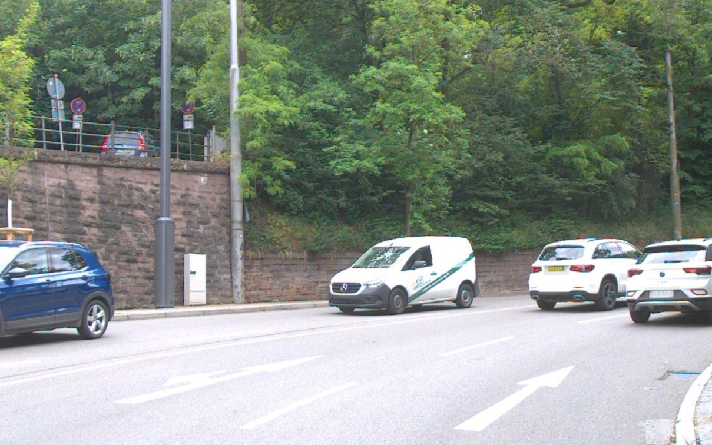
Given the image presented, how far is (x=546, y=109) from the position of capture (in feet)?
129

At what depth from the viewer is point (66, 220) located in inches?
953

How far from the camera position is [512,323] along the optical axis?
62.7ft

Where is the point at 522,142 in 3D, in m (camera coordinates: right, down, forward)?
(7.06, -3.25, 40.64)

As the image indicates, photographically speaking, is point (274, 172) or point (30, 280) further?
point (274, 172)

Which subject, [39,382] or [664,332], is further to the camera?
[664,332]

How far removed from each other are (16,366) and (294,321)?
8.83m

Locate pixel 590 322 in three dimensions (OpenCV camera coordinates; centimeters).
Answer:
(472, 191, 1916)

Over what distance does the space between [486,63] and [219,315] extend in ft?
55.5

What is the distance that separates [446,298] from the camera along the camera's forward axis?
24.0 metres

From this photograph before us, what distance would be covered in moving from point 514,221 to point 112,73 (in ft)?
56.6

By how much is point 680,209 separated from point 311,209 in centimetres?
1846

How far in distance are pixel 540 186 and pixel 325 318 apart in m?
19.9

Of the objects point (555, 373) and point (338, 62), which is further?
point (338, 62)

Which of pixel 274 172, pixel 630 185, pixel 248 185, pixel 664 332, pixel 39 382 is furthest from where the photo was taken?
pixel 630 185

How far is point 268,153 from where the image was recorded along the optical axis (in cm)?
3066

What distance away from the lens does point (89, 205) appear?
24.9 m

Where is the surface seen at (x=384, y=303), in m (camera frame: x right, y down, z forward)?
(0.67, 1.83, 22.45)

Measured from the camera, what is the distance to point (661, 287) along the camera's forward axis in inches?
694

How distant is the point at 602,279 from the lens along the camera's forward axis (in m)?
22.3

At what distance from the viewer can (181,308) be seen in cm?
2487

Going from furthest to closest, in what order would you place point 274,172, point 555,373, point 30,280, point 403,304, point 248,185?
point 274,172, point 248,185, point 403,304, point 30,280, point 555,373

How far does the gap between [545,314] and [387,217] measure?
13273mm
